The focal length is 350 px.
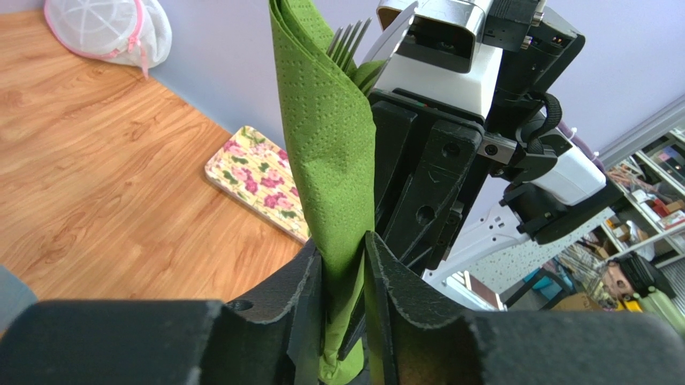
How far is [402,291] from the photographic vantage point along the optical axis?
0.08 meters

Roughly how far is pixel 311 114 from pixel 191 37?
75.4 cm

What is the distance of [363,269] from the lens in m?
0.14

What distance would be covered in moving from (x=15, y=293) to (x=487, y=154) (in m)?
0.33

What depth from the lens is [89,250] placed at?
435 millimetres

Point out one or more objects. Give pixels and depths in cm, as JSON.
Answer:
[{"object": "paper napkin", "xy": [326, 137], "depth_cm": 10.2}]

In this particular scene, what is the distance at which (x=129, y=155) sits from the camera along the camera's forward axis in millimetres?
559

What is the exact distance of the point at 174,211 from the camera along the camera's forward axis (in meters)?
0.55

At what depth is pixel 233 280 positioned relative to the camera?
1.769 feet

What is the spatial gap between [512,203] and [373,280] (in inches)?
18.66

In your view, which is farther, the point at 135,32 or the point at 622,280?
the point at 622,280

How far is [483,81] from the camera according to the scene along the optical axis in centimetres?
16.2

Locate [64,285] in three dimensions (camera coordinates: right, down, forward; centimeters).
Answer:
(-32.7, 10.3, 39.7)

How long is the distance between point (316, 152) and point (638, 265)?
4623 millimetres

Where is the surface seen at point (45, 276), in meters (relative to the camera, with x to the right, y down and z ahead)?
(-0.344, 0.091, 0.391)

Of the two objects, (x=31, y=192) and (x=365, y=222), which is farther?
(x=31, y=192)

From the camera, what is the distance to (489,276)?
2.69 m
